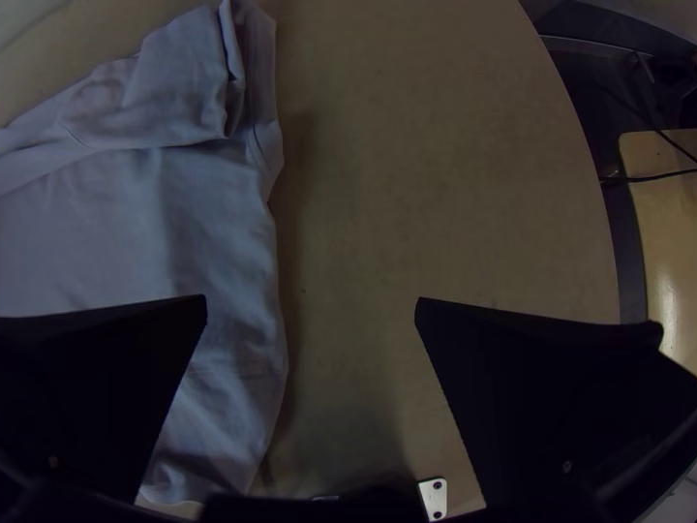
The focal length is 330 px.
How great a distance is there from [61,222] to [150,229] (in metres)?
0.120

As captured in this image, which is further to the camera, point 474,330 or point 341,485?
point 341,485

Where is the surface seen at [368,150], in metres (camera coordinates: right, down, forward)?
(0.016, -0.084, 0.245)

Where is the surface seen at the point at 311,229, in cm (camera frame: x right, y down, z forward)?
(-2.7, -2.4, 24.2)

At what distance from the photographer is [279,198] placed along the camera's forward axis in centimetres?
24.3

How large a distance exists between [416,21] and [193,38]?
0.680 ft

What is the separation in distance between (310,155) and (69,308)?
271 millimetres

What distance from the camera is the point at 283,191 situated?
0.243 metres

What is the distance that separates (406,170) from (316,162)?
6.9cm

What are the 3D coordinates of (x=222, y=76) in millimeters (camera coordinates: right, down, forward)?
(-97, -143, 217)

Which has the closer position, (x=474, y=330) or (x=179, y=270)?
(x=474, y=330)

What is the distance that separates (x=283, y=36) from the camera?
247 mm

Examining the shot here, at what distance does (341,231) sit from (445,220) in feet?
0.263

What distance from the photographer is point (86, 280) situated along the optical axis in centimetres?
23.5

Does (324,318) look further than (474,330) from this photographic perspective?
Yes

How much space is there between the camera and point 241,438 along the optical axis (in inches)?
8.78

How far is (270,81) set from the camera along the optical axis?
240 mm

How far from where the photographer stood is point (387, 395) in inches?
9.45

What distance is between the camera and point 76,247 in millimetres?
235

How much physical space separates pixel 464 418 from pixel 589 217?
0.264 m

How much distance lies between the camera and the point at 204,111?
21.6cm
